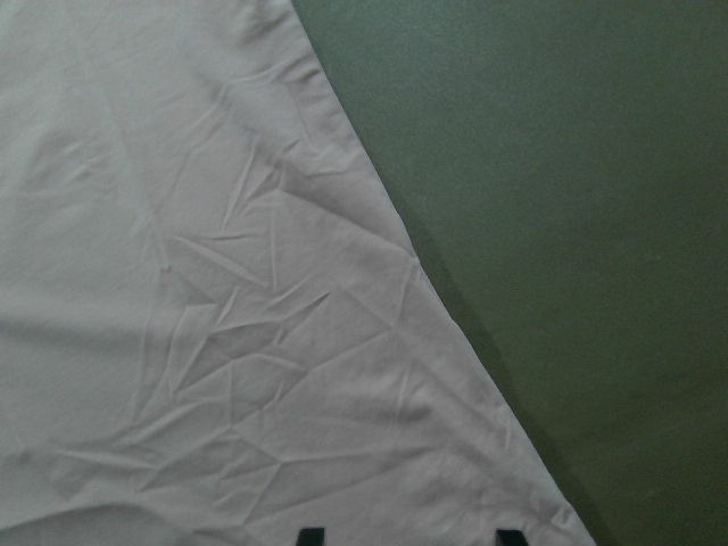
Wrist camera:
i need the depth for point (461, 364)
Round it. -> 22 centimetres
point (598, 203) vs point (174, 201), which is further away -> point (174, 201)
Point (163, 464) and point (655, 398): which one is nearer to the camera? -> point (655, 398)
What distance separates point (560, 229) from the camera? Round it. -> 22 centimetres
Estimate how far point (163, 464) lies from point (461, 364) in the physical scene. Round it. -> 14 centimetres
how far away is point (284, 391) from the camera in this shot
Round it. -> 23 centimetres
